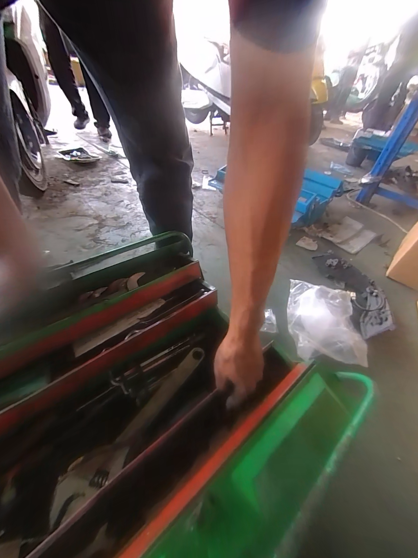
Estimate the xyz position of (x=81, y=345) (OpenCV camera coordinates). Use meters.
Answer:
(-0.250, 0.131, 0.440)

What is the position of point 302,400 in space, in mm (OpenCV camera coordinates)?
(142, 185, 342)

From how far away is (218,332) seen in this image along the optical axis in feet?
1.960

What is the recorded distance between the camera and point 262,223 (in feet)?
0.779

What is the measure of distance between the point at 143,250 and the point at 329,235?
935mm

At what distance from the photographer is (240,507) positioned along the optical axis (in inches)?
10.27

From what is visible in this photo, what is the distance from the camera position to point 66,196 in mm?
1179

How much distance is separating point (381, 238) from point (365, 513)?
3.823ft

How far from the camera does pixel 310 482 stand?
28.2 cm

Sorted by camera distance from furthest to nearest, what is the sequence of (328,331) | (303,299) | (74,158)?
1. (74,158)
2. (303,299)
3. (328,331)

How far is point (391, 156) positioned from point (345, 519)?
1.633m

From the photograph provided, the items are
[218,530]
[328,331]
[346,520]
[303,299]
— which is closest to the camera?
[218,530]

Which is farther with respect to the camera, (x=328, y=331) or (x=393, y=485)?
(x=328, y=331)

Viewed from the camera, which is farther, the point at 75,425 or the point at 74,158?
the point at 74,158

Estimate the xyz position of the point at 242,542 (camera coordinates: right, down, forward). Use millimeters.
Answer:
(37, 287, 244)

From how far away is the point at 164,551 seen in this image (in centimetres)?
22.9

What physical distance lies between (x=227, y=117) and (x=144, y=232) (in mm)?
1981

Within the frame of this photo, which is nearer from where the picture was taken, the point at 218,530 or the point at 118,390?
the point at 218,530

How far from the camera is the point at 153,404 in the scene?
45.9cm

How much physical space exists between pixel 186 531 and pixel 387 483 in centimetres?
45.7

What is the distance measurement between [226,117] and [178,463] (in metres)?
2.812

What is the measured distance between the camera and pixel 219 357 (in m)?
0.330

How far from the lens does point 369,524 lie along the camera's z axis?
1.335 ft
